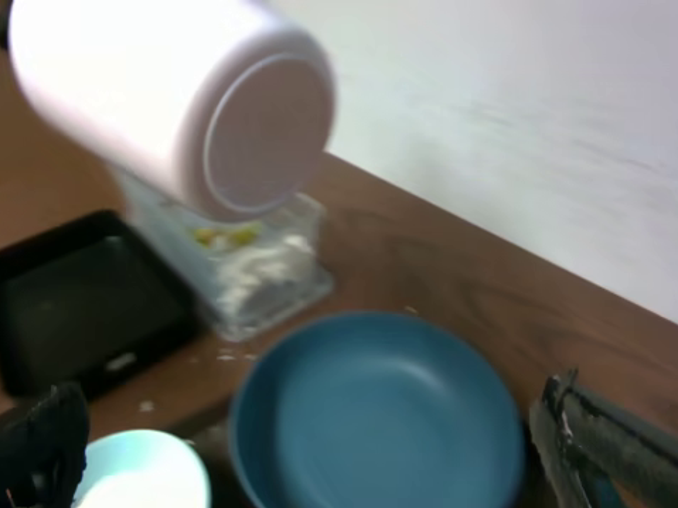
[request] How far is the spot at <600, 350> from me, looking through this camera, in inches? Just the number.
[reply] 17.1
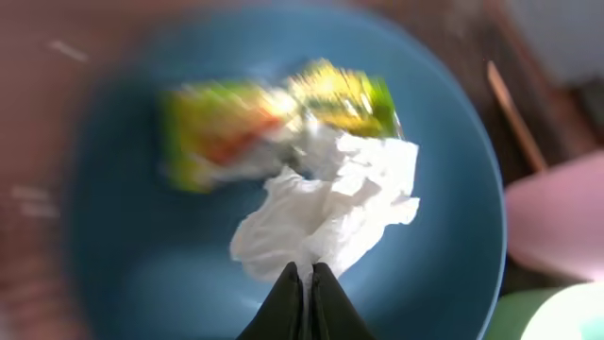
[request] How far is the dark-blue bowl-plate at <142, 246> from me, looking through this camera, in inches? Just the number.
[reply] 5.5
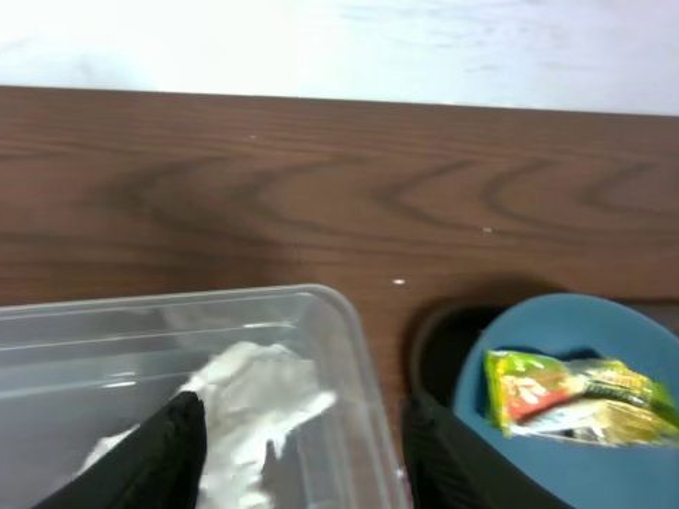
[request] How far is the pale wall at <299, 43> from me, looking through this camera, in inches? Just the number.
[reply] 13.7
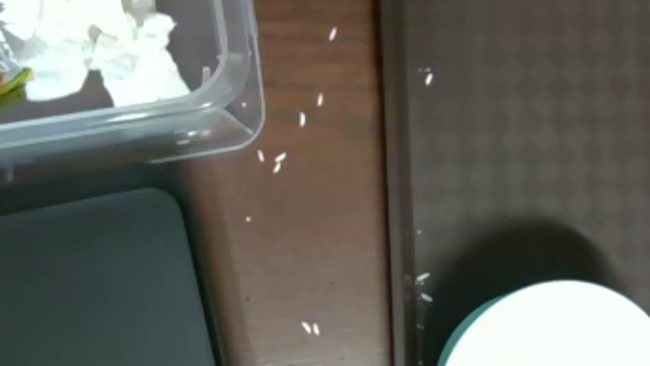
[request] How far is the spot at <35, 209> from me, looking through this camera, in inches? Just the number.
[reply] 11.6
